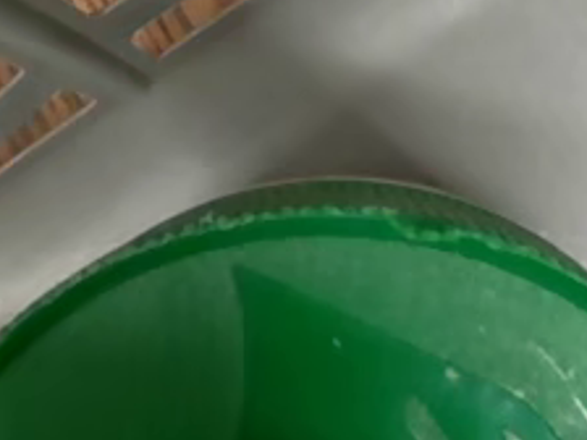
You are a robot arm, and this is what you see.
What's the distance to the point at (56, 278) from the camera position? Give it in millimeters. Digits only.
143
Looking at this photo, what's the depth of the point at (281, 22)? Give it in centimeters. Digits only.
13.1
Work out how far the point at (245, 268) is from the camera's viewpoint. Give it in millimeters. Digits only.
59
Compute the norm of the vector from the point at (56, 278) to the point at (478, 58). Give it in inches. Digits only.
3.1
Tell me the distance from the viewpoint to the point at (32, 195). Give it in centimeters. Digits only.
13.7
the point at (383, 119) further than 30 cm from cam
no
